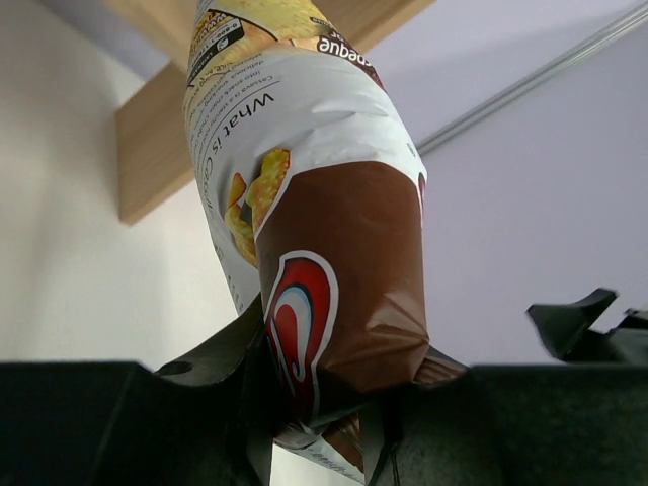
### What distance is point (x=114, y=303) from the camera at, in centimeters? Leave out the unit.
40.2

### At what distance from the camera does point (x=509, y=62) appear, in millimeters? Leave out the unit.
884

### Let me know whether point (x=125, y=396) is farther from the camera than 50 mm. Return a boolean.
false

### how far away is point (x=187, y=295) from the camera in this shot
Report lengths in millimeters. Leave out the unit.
500

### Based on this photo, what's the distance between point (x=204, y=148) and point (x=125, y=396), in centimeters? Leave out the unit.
11.8

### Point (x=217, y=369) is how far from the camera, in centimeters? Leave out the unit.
7.5

